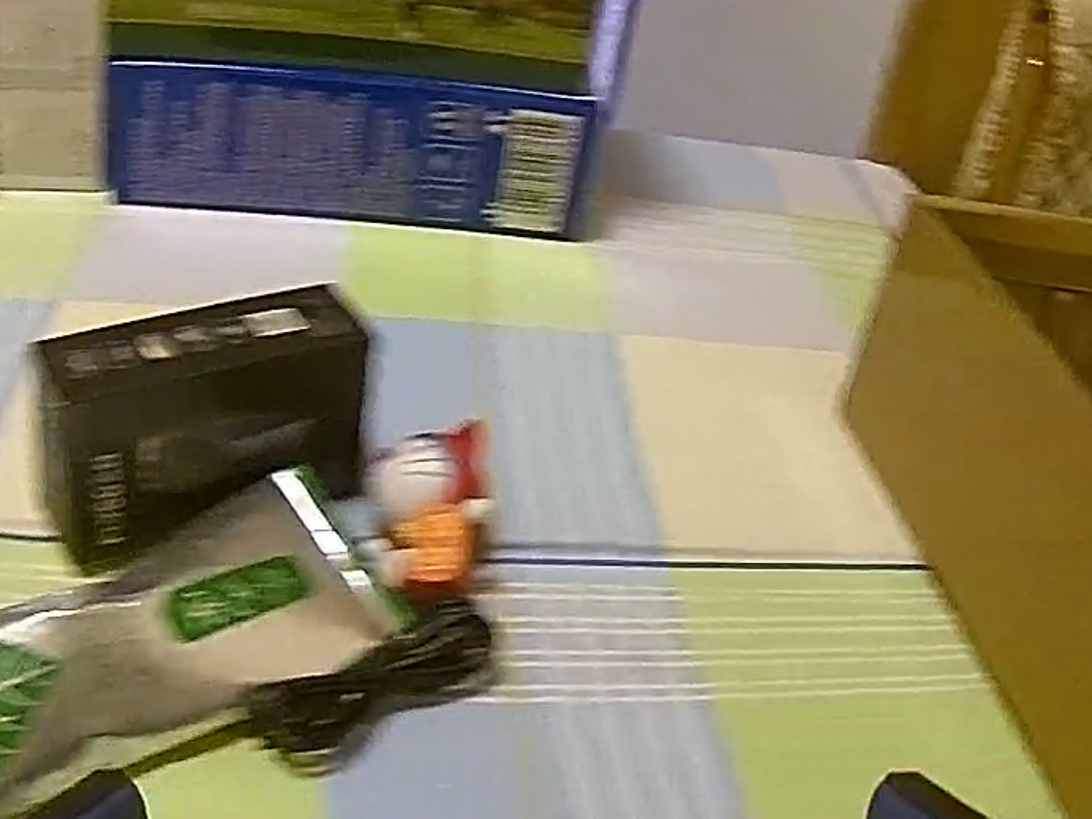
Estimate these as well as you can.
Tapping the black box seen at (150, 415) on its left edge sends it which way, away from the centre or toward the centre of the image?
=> toward the centre
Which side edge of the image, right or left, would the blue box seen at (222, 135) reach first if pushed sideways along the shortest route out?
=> left
